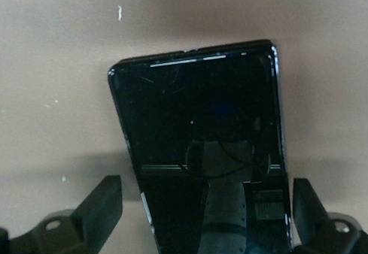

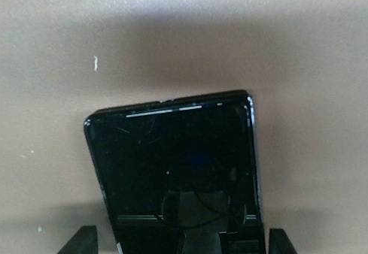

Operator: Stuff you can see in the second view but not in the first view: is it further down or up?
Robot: Up.
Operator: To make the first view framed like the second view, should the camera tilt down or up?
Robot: Up.
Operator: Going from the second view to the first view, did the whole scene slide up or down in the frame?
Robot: Up.
